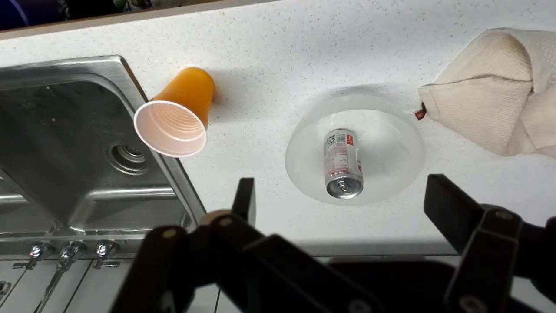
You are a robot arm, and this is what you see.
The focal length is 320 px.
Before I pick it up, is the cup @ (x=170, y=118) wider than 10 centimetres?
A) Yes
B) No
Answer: B) No
